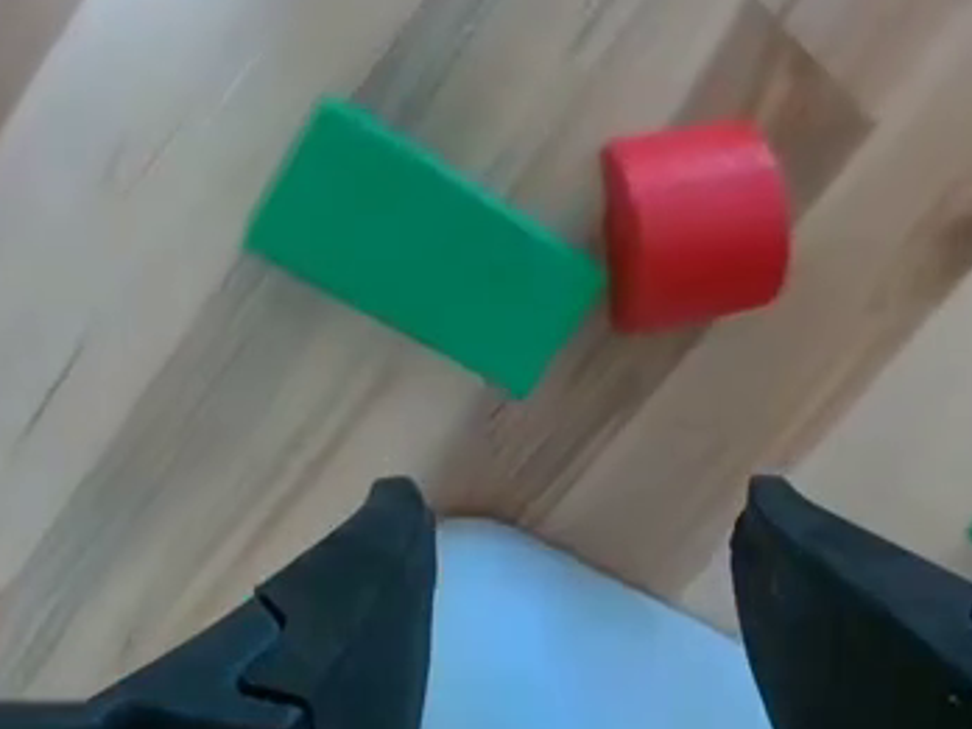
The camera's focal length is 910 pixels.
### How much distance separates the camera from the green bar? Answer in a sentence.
The range from the camera to the green bar is 15.8 centimetres.

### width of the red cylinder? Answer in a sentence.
To grasp the red cylinder, the gripper must open about 3.3 centimetres.

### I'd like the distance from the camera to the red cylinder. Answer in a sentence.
The distance between the camera and the red cylinder comes out to 16.1 centimetres.

